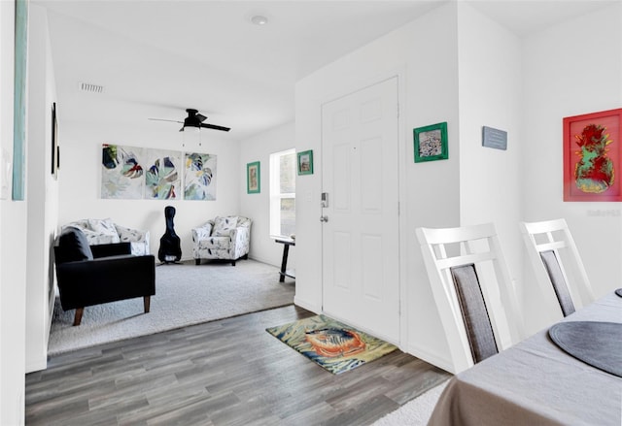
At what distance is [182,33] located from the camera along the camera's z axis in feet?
8.41

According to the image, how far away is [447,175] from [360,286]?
1.17 meters

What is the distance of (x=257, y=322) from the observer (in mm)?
3061

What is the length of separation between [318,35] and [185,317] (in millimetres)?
2668

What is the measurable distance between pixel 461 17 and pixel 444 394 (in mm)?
2268

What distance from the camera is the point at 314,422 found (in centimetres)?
168

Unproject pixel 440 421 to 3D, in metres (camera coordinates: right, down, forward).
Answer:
(0.25, 0.40, 0.65)

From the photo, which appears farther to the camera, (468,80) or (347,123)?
(347,123)

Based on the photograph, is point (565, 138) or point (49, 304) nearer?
point (565, 138)

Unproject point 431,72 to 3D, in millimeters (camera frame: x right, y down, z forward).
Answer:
(794, -932, 2277)

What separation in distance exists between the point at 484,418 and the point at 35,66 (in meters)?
2.95

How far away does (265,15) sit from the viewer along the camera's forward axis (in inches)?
91.8

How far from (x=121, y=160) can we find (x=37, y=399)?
14.9 feet

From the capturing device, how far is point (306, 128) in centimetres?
336

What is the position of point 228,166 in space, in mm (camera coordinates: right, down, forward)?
(-1628, -925, 6824)

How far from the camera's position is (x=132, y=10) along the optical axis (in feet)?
7.44

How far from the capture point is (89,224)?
193 inches

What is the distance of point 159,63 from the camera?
3.14m

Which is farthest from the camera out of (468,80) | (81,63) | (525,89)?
(81,63)

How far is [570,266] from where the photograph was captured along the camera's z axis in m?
1.54

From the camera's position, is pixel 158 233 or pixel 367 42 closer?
pixel 367 42

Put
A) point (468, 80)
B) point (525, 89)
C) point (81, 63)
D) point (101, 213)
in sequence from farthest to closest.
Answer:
point (101, 213) → point (81, 63) → point (525, 89) → point (468, 80)

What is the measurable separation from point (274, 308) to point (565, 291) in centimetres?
258
